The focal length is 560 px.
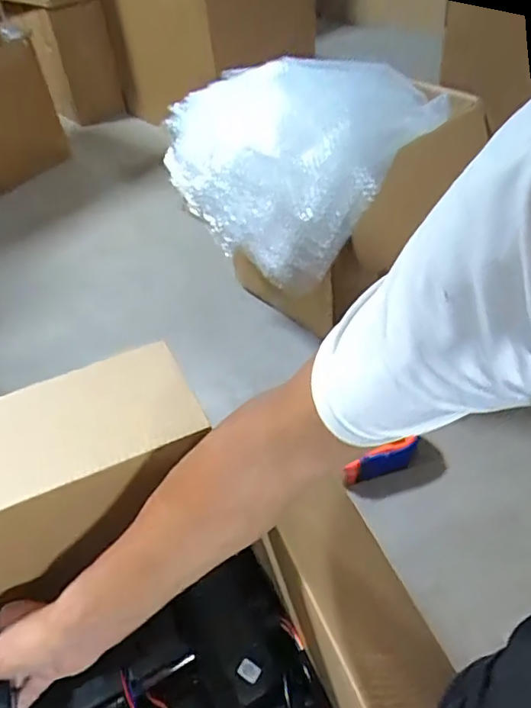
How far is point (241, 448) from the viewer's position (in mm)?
402

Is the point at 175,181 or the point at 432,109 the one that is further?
the point at 175,181

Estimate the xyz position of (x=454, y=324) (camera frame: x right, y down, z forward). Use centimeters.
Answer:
(9.0, -1.4, 27.0)

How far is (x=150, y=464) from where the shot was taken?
0.528 m

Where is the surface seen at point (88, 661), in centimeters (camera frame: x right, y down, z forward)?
(-15.4, 26.9, 49.1)

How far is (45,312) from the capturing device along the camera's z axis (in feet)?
4.428

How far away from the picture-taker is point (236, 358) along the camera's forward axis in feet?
3.896

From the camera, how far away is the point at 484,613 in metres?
0.771

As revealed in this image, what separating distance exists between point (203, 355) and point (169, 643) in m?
0.669

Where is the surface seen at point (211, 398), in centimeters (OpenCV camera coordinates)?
(-11.1, 9.2, 115.9)

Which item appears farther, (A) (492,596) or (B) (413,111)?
(B) (413,111)

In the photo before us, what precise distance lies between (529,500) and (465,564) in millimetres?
128

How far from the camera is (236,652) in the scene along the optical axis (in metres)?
0.598

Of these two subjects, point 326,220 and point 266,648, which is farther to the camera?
point 326,220

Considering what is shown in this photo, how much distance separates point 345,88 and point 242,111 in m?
0.305

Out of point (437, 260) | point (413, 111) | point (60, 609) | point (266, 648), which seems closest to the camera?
point (437, 260)

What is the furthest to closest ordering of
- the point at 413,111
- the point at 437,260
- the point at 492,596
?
1. the point at 413,111
2. the point at 492,596
3. the point at 437,260

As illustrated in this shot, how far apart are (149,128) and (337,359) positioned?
1.921 metres

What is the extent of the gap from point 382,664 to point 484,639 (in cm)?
42.1

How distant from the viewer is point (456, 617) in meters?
0.774

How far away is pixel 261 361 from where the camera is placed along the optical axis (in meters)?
1.177

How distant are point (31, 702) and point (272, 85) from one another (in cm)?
98.6

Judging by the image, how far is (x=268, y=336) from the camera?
1.186 meters
